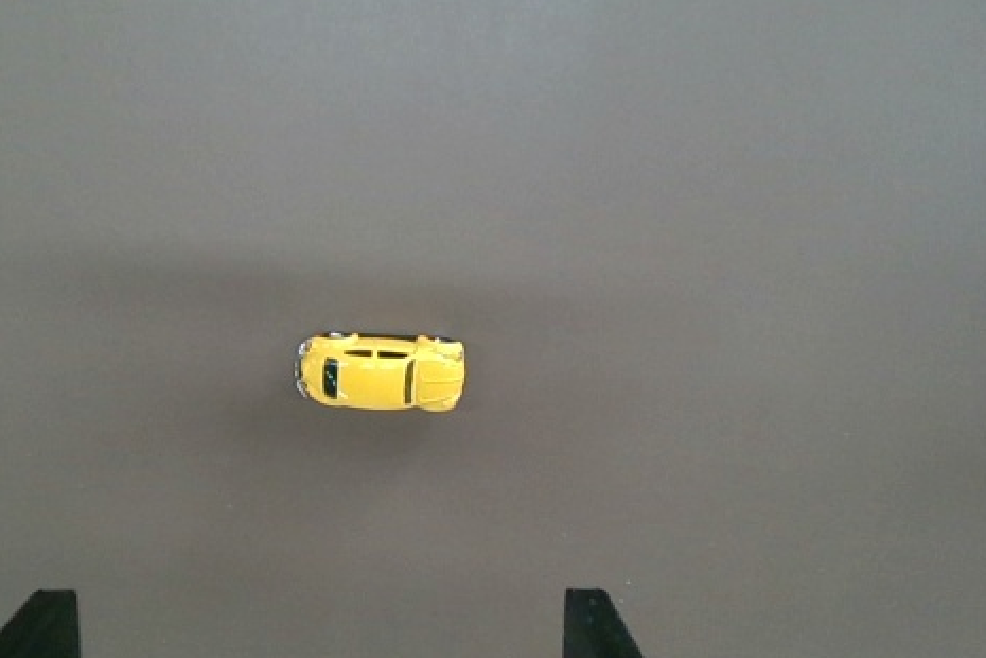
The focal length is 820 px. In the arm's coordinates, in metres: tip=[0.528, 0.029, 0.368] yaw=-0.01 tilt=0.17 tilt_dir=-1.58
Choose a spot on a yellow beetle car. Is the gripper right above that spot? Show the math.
Yellow beetle car: pixel (342, 370)
Spot straight below the gripper: (358, 240)
Error right in the image ≈ -0.011 m
Error up in the image ≈ -0.076 m
Image right, in the arm's axes = (cos(yaw), sin(yaw)) = (cos(-0.01), sin(-0.01)) = (1.000, -0.010)
Image up, in the arm's axes = (-sin(yaw), cos(yaw)) = (0.010, 1.000)
Move = error right × image right + error up × image up = -0.011 × (1.000, -0.010) + (-0.076) × (0.010, 1.000) = (-0.012, -0.076) m
Target = tip + move = (0.528, 0.029) + (-0.012, -0.076) = (0.516, -0.047) m
Distance to move = √((-0.012)² + (-0.076)²) = 0.077 m
Lined up (within 0.02 m)? 0.077 ≥ 0.02, so no
